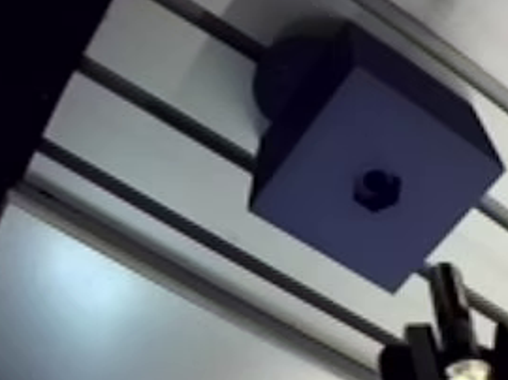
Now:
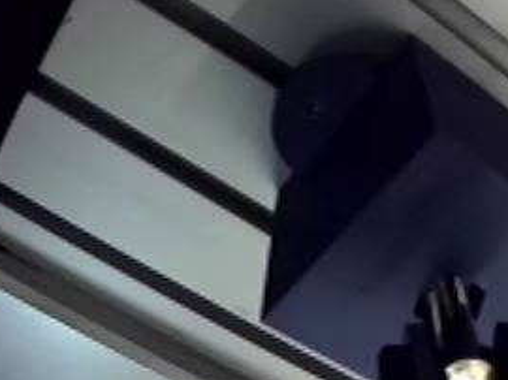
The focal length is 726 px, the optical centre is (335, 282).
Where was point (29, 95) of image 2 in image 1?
[76, 73]
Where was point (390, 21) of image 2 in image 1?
[334, 11]
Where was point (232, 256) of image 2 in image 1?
[225, 193]
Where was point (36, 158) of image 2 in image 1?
[80, 121]
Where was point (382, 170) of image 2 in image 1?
[323, 98]
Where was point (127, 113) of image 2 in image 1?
[149, 85]
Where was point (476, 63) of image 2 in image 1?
[397, 38]
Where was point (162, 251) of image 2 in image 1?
[174, 191]
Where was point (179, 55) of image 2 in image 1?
[187, 41]
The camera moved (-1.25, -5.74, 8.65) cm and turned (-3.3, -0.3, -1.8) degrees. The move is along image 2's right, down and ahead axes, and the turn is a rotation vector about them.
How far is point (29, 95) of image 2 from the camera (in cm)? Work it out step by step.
Match in image 1: (76, 73)
Lens distortion: too large to triangulate
Depth by eye: about 23.1 cm
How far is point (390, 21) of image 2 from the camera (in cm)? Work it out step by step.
Match in image 1: (334, 11)
Lens distortion: too large to triangulate
Depth by eye: about 21.7 cm
